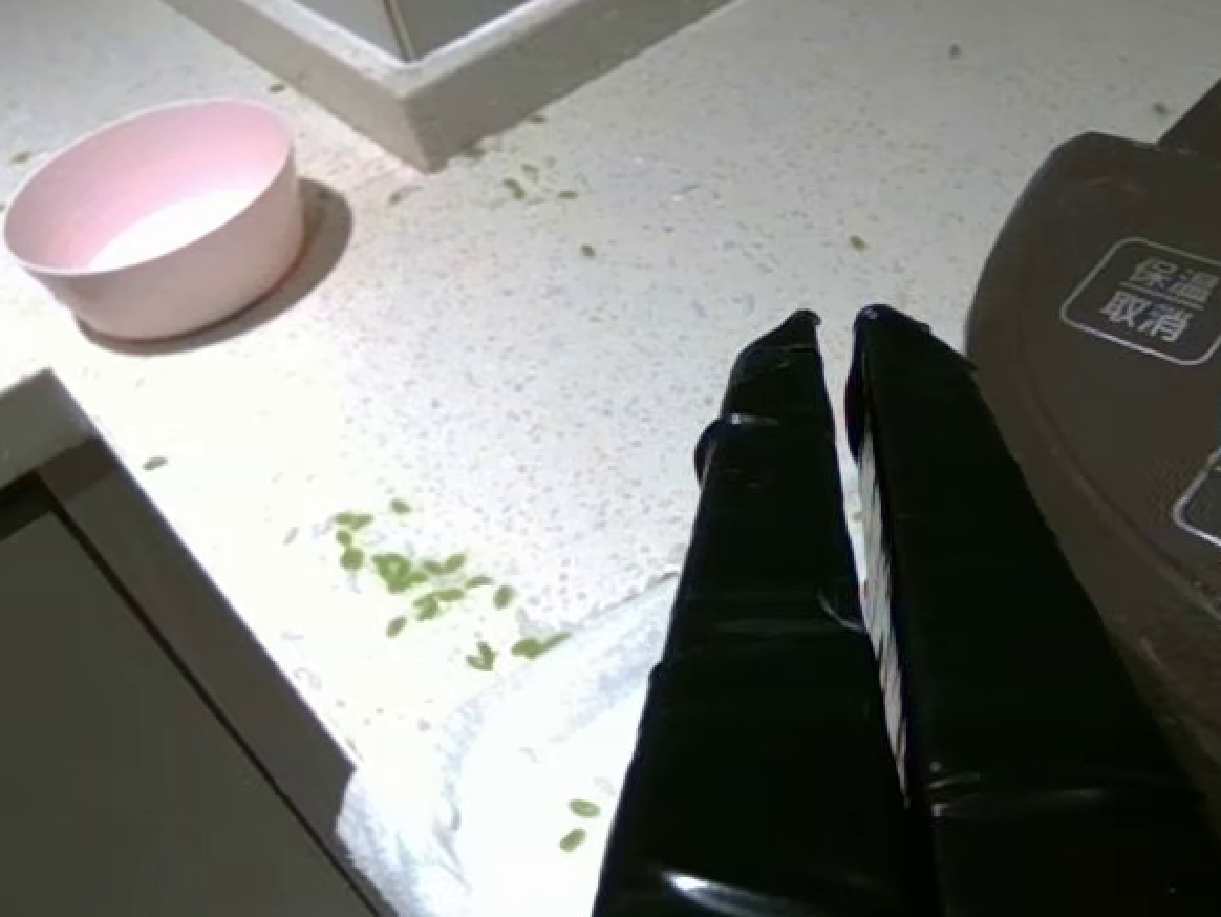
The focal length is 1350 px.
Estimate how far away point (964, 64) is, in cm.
59.1
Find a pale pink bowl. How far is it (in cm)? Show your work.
Position in the image: (143, 185)
Opposite edges: (25, 268), (295, 178)
Size in the image = √((295 - 25)² + (268 - 178)²) = 285 px
Physical size ≈ 11.8 cm
Depth = focal length × physical size / size in the image = 1350 × 11.8 / 285 = 55.9 cm
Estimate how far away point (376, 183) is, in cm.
59.4
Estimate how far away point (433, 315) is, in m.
0.522
